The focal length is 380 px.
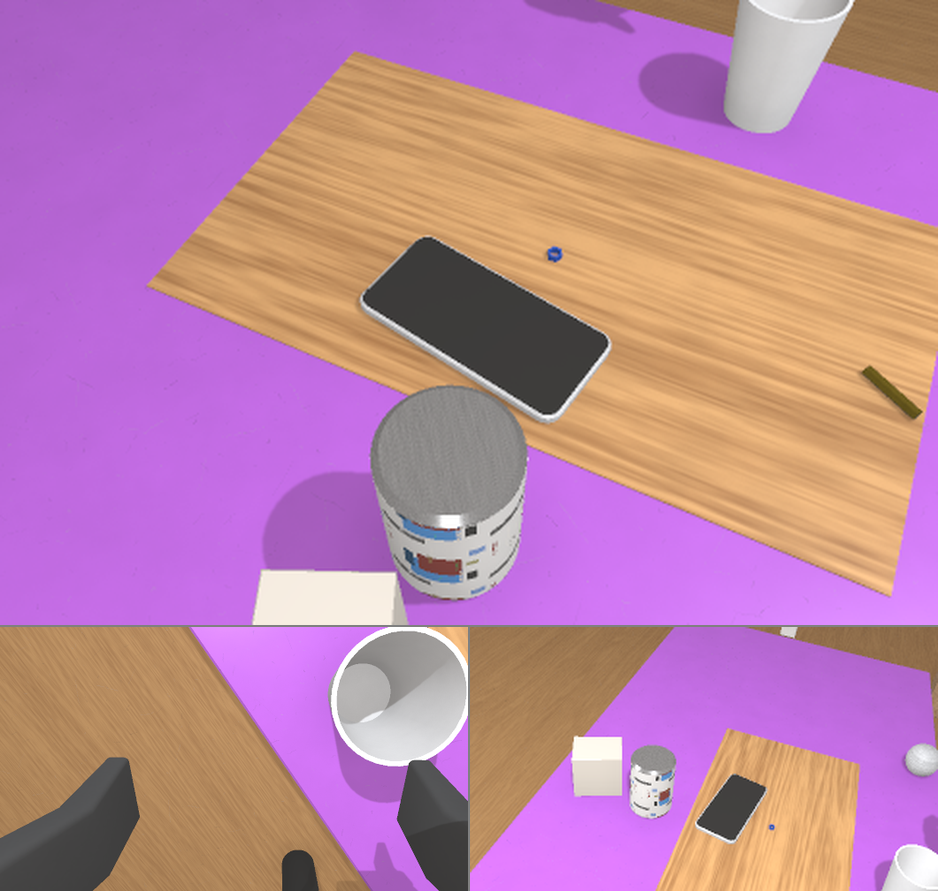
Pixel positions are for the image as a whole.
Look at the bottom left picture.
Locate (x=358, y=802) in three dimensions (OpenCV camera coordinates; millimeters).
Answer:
(113, 40, 329)

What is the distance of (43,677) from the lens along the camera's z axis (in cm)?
101.7

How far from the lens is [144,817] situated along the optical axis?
1.061m

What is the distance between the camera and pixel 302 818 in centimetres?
100.6

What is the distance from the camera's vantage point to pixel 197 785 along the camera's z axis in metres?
1.024

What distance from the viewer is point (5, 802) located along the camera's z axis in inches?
43.36

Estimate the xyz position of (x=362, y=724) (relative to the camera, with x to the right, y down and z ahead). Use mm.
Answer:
(107, -28, 303)

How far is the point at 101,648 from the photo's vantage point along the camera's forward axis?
3.226 ft

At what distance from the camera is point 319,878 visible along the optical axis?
3.396ft

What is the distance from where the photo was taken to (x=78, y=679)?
1.007m

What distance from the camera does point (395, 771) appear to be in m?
0.319
